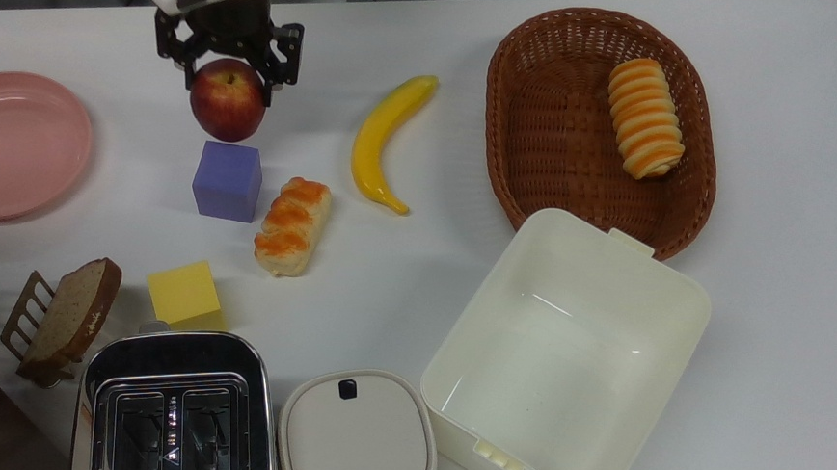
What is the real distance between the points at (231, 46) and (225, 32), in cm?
5.3
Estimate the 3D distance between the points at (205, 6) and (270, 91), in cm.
14.5
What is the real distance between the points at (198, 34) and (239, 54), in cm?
4.4
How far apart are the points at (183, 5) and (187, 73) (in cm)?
17.0
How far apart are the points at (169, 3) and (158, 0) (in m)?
0.011
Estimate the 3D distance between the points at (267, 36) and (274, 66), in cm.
5.3
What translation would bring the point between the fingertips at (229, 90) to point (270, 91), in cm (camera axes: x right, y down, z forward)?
4.5, 0.7, -1.7
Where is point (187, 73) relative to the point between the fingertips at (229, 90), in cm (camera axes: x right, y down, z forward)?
-4.0, -0.9, -3.0
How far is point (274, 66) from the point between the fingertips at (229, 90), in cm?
6.7
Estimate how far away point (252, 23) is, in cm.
79.7
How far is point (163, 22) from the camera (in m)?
0.829
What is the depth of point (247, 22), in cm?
79.2
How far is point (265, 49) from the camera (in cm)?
86.9
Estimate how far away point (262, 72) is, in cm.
87.6
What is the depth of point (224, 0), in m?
0.764
